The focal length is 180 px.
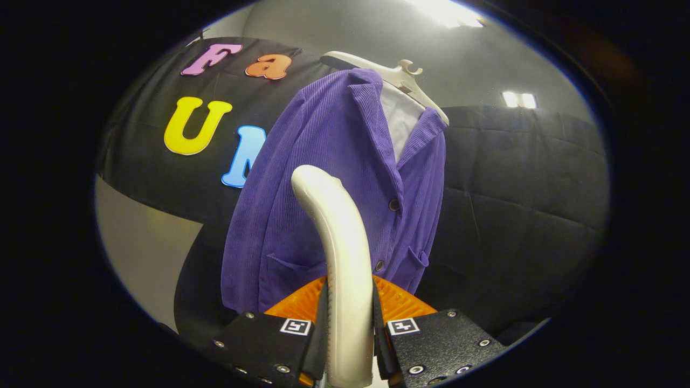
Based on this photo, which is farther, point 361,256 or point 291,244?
point 291,244

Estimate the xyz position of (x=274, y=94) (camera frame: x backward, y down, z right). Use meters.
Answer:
(-0.623, -0.573, -0.352)

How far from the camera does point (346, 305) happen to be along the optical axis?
0.093m

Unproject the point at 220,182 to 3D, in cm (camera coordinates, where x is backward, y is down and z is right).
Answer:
(-58.7, -8.6, -53.5)

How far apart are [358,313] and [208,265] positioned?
832 millimetres

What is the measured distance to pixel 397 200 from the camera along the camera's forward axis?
27.0 centimetres

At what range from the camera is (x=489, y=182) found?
0.582 m

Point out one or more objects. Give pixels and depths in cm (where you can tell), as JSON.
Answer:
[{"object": "white hanger", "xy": [401, 75]}, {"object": "purple jacket", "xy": [353, 154], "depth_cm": 24.0}, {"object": "black cloth wall", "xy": [528, 183]}]

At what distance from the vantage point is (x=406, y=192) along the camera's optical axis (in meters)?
0.291

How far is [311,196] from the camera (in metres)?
0.135

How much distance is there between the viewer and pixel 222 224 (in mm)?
612

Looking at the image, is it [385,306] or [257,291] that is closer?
[385,306]

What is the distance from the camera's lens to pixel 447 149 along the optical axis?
810 mm

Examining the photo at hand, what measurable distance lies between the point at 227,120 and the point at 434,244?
3.643ft

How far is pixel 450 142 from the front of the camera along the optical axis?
2.621ft

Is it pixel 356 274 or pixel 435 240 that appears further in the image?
pixel 435 240

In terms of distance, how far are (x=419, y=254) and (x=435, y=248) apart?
1.435ft

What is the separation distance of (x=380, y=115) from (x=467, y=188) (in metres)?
0.649
